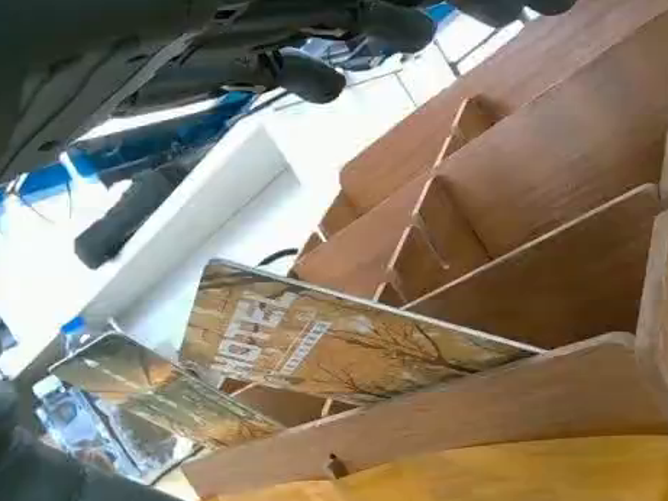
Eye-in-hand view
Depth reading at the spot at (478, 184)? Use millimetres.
217
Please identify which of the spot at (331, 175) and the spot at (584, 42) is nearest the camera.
spot at (584, 42)
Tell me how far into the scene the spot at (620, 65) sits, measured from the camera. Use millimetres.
174
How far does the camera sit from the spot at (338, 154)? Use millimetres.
548
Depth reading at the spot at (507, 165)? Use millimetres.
207
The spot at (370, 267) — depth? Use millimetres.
249
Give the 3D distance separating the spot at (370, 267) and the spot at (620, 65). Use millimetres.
119
